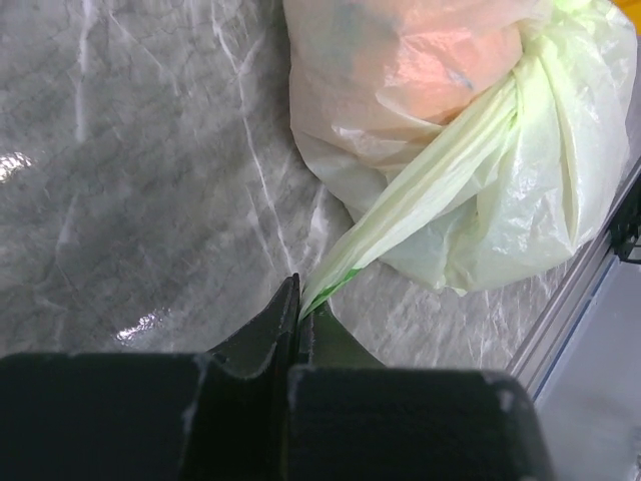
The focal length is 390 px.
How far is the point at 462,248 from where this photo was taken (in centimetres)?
18.0

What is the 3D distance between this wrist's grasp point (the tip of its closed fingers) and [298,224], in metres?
0.089

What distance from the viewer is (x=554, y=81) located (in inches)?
5.90

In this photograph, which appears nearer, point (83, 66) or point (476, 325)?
point (83, 66)

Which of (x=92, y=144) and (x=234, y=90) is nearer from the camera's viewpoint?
(x=92, y=144)

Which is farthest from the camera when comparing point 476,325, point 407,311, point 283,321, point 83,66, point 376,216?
point 476,325

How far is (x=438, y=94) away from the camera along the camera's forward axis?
15.4 centimetres

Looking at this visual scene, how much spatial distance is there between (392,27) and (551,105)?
0.226ft

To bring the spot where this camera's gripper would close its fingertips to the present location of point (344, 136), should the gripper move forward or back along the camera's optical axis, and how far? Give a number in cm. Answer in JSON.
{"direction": "forward", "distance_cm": 3.1}

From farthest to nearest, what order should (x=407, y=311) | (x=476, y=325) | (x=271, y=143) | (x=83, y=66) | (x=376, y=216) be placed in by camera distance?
(x=476, y=325)
(x=407, y=311)
(x=271, y=143)
(x=83, y=66)
(x=376, y=216)

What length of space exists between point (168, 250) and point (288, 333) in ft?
0.384

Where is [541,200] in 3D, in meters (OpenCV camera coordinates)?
(0.091, -0.017, 0.159)

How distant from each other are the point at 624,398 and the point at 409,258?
2.188ft

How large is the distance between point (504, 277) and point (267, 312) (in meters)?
0.121

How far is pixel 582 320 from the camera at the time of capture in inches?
19.55

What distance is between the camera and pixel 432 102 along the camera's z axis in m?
0.156

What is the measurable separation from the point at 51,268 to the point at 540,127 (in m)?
0.206

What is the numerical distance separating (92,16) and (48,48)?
0.023 metres

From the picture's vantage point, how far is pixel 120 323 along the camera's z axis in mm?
181

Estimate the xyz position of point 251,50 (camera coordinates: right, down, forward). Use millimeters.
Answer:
(-35, -101, 205)

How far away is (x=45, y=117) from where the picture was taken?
15.7 centimetres

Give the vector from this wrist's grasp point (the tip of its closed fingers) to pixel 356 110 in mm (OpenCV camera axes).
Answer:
(22, -75, 21)

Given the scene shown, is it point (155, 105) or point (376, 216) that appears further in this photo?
point (155, 105)

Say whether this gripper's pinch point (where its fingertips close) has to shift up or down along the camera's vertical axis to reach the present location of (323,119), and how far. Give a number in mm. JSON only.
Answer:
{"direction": "up", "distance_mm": 76}

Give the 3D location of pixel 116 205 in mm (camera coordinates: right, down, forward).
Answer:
(-91, -17, 175)

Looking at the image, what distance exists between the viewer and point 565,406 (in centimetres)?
49.2

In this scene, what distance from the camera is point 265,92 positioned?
8.37 inches
